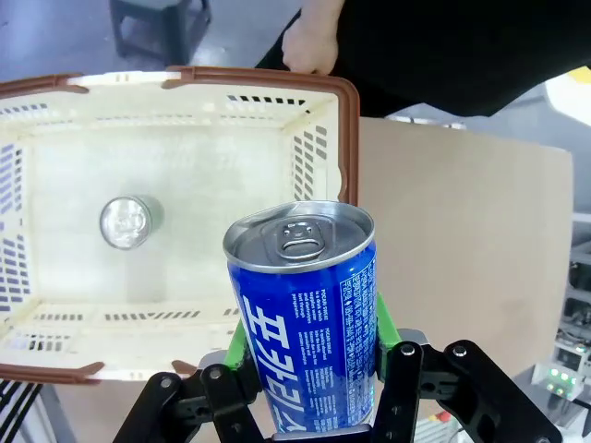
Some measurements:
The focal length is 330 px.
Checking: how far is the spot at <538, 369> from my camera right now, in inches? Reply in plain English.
In camera coordinates, the spot at <538, 369> has a depth of 82.9 inches.
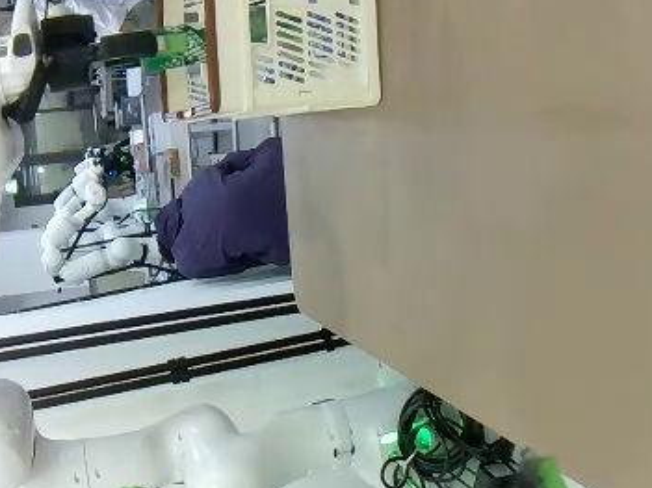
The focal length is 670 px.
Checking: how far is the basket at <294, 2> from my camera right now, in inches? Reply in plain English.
In camera coordinates, the basket at <294, 2> has a depth of 28.7 inches.
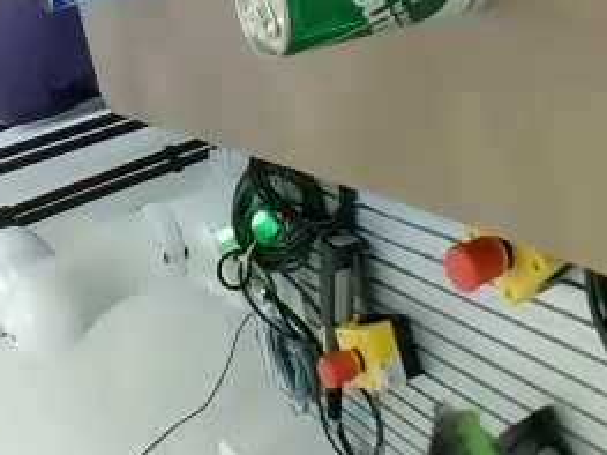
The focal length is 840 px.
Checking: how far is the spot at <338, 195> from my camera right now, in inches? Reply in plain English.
In camera coordinates, the spot at <338, 195> has a depth of 38.6 inches.
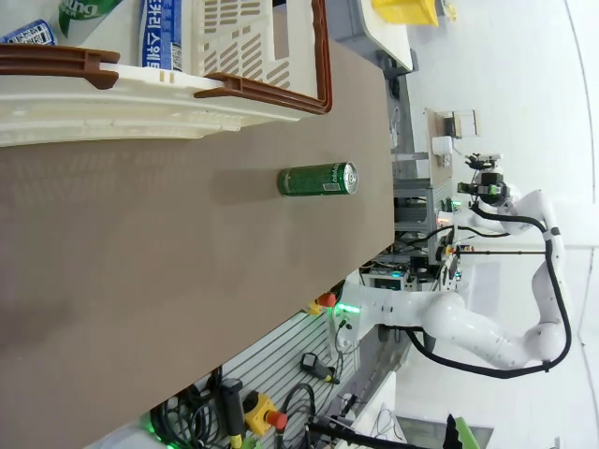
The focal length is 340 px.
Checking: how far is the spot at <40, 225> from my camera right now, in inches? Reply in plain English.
In camera coordinates, the spot at <40, 225> has a depth of 7.8 inches.
